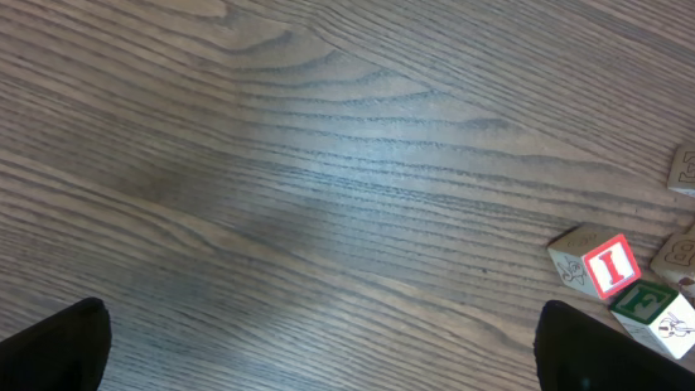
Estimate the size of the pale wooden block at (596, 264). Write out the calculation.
Physical size ≈ 4.3 cm
Edges: (578, 228), (611, 294)
Size in pixels = √((611 − 578)² + (294 − 228)²) = 74 px
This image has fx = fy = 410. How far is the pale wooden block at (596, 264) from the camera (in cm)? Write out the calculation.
Distance from the camera = focal length × physical size / size in pixels = 410 × 4.3 / 74 = 23.8 cm
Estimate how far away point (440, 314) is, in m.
0.258
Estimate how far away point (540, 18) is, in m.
0.261
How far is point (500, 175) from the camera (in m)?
0.260
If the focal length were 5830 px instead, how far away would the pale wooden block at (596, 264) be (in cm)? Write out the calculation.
Distance from the camera = focal length × physical size / size in pixels = 5830 × 4.3 / 74 = 338.8 cm
